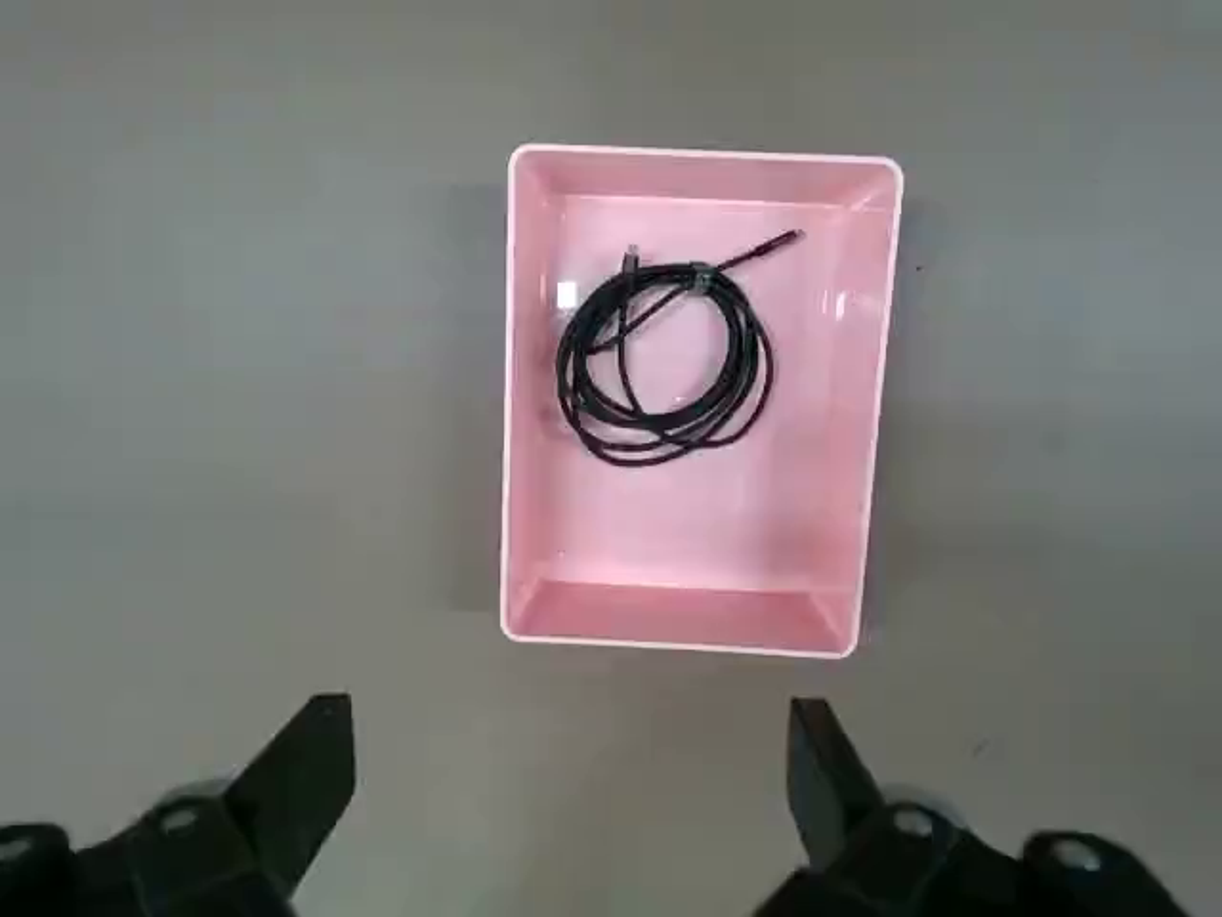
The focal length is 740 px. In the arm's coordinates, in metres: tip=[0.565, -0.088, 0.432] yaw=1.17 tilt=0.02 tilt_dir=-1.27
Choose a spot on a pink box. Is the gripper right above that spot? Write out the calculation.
Pink box: at (678, 618)
Where the gripper would land: (623, 455)
Offset right in the image ≈ 0.043 m
Offset up in the image ≈ -0.113 m
Image right, in the arm's axes = (cos(yaw), sin(yaw)) = (cos(1.17), sin(1.17)) = (0.390, 0.921)
Image up, in the arm's axes = (-sin(yaw), cos(yaw)) = (-0.921, 0.390)
Move = offset right × image right + offset up × image up = 0.043 × (0.390, 0.921) + (-0.113) × (-0.921, 0.390) = (0.121, -0.004) m
Goal = tip + move = (0.565, -0.088) + (0.121, -0.004) = (0.686, -0.092) m
Length of the move = √(0.121² + (-0.004)²) = 0.121 m
Lined up (within 0.02 m)? 0.121 ≥ 0.02, so no
